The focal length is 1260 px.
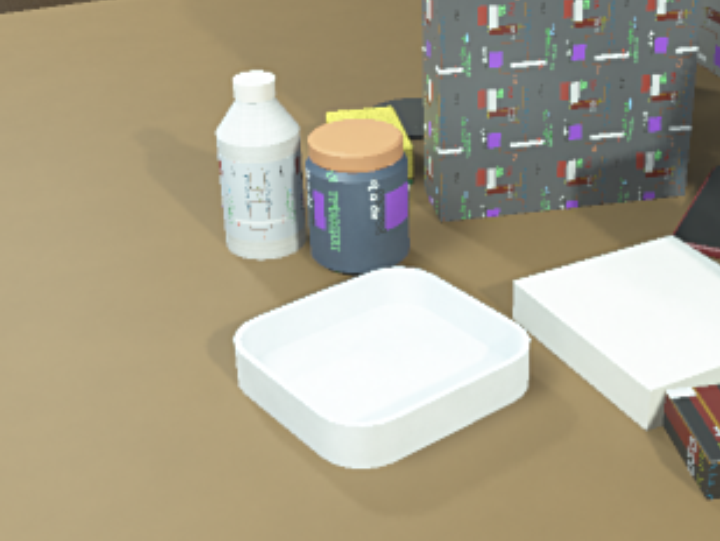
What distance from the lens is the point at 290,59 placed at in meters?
1.333

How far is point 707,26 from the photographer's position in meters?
1.245

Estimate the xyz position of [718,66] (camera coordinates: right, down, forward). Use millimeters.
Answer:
(358, -203, 1240)

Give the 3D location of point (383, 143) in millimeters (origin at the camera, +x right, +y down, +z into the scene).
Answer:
(16, -89, 881)

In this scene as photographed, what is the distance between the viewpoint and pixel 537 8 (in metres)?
0.913

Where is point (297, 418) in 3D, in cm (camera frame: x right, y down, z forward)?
(-3.7, 8.7, 74.0)

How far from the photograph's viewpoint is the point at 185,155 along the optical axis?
1120 mm

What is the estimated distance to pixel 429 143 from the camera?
3.250 ft

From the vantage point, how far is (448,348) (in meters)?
0.820

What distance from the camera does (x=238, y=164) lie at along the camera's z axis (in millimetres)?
908

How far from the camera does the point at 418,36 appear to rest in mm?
1386

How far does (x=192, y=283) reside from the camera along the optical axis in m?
0.915
